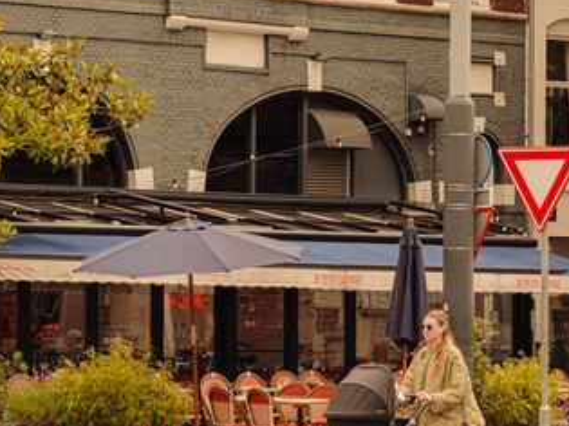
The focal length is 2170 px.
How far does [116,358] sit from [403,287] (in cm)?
341

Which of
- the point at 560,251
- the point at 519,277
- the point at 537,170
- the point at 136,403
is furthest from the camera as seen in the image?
the point at 560,251

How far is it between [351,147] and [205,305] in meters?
4.14

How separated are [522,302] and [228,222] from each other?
6.37 meters

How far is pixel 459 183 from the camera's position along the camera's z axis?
24.4 m

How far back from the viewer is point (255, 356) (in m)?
32.6

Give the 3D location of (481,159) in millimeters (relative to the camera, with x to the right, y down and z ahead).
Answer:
(2254, -608, 25052)

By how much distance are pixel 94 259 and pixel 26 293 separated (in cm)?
472

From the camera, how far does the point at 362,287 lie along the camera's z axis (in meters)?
29.0

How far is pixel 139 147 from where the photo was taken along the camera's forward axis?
32818 millimetres

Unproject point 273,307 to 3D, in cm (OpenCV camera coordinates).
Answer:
(-16, 144, 3292)

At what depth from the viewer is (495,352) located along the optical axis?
34918 mm

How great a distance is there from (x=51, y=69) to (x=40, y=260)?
2766 millimetres

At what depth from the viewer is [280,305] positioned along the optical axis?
108 feet

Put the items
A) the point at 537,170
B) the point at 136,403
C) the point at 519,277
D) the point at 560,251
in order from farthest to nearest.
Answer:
1. the point at 560,251
2. the point at 519,277
3. the point at 136,403
4. the point at 537,170

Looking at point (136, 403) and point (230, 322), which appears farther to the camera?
point (230, 322)

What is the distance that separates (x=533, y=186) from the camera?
15.8 meters

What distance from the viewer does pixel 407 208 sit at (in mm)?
34737

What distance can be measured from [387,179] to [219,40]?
3844 millimetres

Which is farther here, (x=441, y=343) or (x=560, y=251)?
(x=560, y=251)

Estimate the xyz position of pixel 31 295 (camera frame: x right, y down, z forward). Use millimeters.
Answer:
(-3511, 1139, 30096)

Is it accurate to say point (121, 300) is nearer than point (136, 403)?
No

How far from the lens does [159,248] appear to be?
25218 mm
